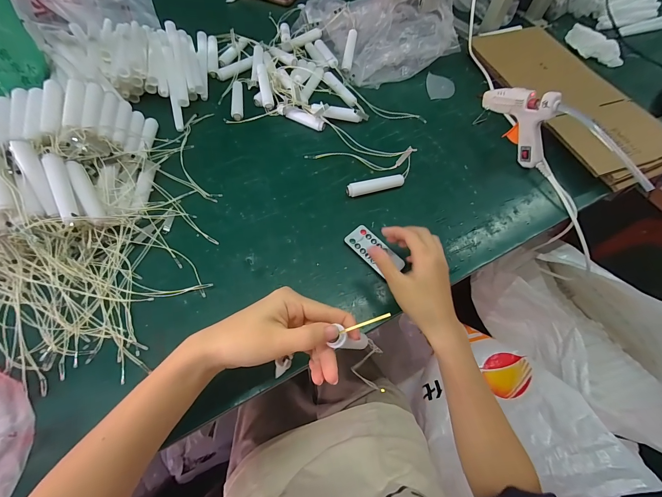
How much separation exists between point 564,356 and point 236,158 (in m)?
0.682

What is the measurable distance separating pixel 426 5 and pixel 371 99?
22.9 cm

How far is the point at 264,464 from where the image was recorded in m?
0.499

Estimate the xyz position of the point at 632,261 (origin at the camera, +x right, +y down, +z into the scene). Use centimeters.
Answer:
(124.3, 5.1, 121.0)

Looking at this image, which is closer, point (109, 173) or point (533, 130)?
point (109, 173)

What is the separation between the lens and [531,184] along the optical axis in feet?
1.623

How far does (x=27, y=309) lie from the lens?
337 mm

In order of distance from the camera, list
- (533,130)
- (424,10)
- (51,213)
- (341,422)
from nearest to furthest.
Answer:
(51,213), (533,130), (341,422), (424,10)

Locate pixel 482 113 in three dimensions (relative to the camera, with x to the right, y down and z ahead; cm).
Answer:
(27.8, -24.8, 53.9)

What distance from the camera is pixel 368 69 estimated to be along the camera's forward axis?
576 millimetres

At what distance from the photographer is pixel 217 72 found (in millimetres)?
556

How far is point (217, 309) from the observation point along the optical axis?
0.359 metres

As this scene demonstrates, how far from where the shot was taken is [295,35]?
0.614 metres

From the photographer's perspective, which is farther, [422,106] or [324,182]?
[422,106]

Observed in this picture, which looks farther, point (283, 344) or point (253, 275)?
point (253, 275)

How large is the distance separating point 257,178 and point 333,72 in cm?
28.9

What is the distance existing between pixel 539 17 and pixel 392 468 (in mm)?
1084

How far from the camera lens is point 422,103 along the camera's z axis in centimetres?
56.7

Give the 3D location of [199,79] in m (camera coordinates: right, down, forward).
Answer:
(-0.234, -0.301, 0.525)

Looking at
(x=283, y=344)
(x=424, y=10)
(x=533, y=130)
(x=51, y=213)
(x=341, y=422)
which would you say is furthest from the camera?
(x=424, y=10)

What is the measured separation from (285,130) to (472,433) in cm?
49.8

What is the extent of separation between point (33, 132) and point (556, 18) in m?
1.152

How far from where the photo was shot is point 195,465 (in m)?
0.726
